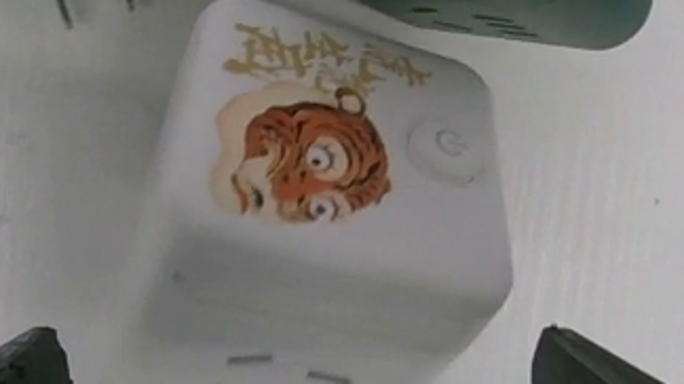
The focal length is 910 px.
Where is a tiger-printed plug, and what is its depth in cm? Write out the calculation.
Pixel: (319, 258)
Edges: (148, 187), (511, 273)
Span in pixels = sqrt((511 - 148)**2 + (273 - 187)**2) = 373 px
True span ~ 5.8 cm
Depth = focal length * true span / span in pixels = 910 * 5.8 / 373 = 14.2 cm
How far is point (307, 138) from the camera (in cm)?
14.5
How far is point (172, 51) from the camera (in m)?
0.200
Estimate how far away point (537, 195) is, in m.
0.221
